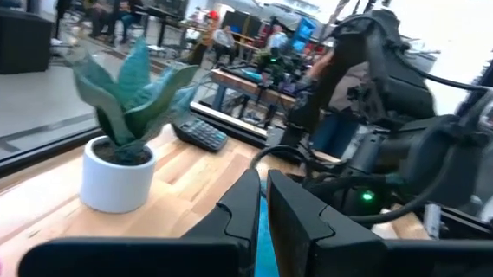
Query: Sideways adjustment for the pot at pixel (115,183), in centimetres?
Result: left: 17.8 cm
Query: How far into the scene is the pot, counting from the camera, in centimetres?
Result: 37.0 cm
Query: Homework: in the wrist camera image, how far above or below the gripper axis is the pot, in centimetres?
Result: down: 13.1 cm
